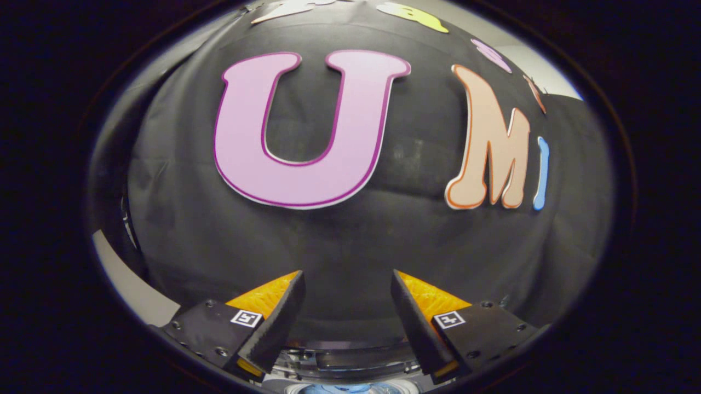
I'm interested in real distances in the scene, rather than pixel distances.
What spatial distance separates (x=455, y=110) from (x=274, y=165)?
11.29 inches

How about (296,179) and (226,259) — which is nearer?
(296,179)

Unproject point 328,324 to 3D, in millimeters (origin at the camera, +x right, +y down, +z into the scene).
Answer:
(-65, 338, 340)

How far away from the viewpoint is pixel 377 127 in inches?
8.29

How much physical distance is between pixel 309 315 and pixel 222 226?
29.0 centimetres

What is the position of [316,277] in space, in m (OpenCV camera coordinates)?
(-0.069, 0.153, 0.295)

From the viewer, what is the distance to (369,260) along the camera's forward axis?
28.9 cm

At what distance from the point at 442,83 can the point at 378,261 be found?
0.36 m

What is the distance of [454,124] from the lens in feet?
0.71

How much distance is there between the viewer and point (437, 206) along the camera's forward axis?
26.7cm

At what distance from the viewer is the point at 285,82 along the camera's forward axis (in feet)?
0.61

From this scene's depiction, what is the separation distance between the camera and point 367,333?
36.2 cm

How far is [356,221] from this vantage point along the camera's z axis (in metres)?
0.26

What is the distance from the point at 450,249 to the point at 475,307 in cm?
26.6

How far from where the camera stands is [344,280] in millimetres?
300

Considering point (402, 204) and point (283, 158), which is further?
point (402, 204)

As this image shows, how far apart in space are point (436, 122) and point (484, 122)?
0.313 ft

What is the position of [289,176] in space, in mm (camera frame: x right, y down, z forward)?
(-89, -44, 233)

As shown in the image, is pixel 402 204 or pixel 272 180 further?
pixel 402 204

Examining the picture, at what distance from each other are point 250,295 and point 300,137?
0.705 ft

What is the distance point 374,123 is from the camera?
208mm
